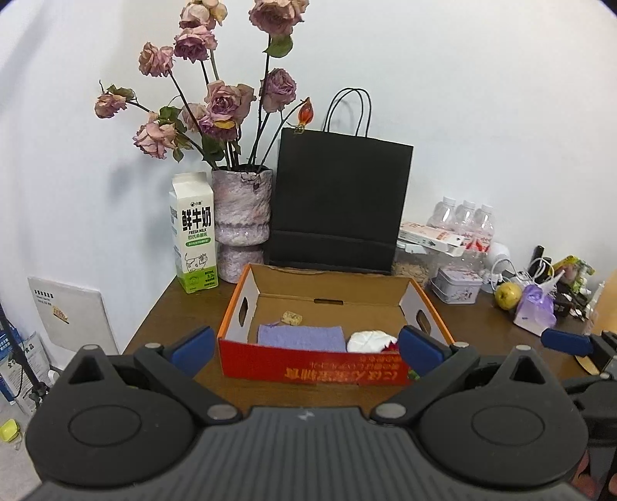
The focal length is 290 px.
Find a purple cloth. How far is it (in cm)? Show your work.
Location: (302, 337)
Endpoints: (257, 337), (344, 339)
Apparent size = √((344 − 257)² + (339 − 337)²) = 87 px
Physical size ≈ 14.3 cm
Distance from the camera = focal length × physical size ÷ apparent size = 290 × 14.3 ÷ 87 = 47.7 cm
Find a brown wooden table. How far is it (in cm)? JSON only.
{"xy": [481, 335], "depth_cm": 49.7}
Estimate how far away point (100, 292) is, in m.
0.749
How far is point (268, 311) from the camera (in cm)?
52.3
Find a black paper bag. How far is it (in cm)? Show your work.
Location: (339, 208)
Endpoints: (272, 194), (402, 213)
Apparent size = √((402 − 272)² + (213 − 194)²) = 131 px
Physical size ≈ 25.4 cm
Distance from the camera = focal length × physical size ÷ apparent size = 290 × 25.4 ÷ 131 = 56.2 cm
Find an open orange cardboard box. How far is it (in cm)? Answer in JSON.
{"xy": [328, 364], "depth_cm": 35.1}
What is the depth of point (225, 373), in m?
0.365
